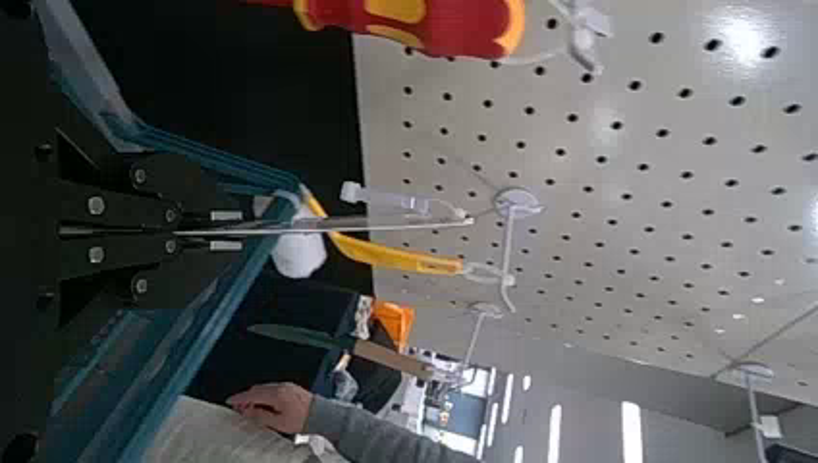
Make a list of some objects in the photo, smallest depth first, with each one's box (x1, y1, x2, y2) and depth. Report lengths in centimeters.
- orange plastic object: [307, 195, 463, 276], 31.3 cm
- white pegboard hook: [494, 187, 544, 313], 34.8 cm
- white pegboard hook: [735, 363, 774, 463], 43.7 cm
- knife with wooden handle: [247, 324, 434, 380], 45.1 cm
- orange plastic object: [372, 301, 415, 351], 170.2 cm

